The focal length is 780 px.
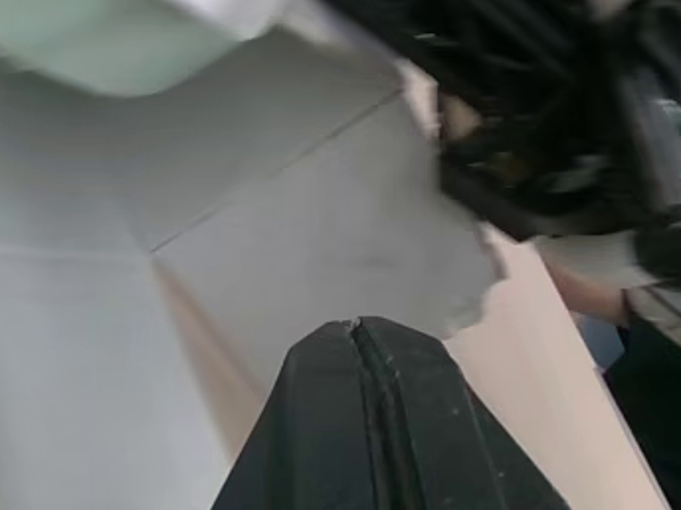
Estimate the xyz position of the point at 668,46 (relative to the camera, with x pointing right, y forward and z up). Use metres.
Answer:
(0.058, 0.139, 0.037)

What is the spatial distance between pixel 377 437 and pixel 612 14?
10.6 cm

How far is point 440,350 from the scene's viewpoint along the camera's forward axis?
8.1 centimetres

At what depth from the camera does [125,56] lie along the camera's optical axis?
4.97 inches

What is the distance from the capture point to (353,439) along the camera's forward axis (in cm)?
6.7

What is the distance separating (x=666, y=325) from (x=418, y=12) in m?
0.114

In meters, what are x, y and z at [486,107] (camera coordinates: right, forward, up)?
(0.028, 0.149, 0.028)

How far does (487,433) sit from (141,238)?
161mm

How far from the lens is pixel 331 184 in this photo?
0.612ft

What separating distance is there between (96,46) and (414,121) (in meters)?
0.075

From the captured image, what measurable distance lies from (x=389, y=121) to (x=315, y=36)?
0.129 feet

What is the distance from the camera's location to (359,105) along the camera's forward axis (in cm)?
17.5

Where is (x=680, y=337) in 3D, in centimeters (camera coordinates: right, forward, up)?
(9.1, 20.7, -2.2)

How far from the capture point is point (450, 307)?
19.2 centimetres

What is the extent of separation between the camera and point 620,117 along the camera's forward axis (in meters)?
0.137

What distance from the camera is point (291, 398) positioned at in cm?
7.2

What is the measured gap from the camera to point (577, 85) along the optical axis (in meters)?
0.145
